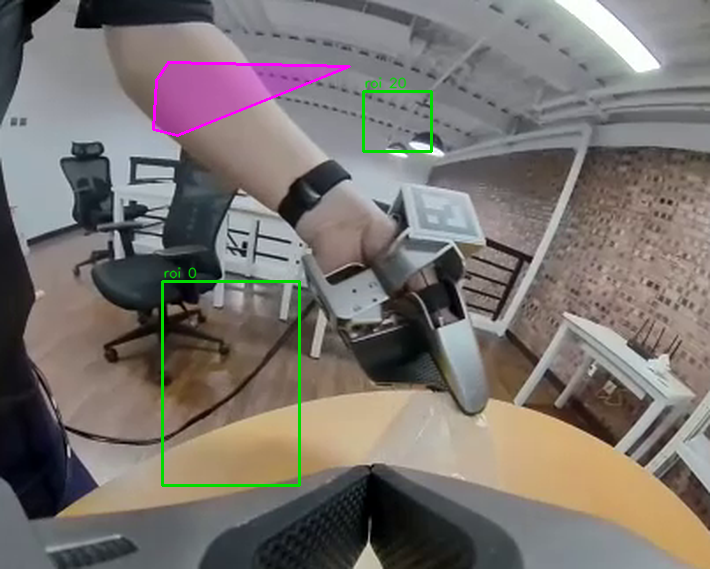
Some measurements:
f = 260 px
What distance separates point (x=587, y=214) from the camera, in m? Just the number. 2.104
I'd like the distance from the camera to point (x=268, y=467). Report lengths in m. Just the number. 0.206
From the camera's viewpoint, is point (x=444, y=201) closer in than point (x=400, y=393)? yes
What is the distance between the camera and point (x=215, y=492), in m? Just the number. 0.169
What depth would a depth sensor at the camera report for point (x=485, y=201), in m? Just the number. 4.040
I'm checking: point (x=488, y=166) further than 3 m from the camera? yes
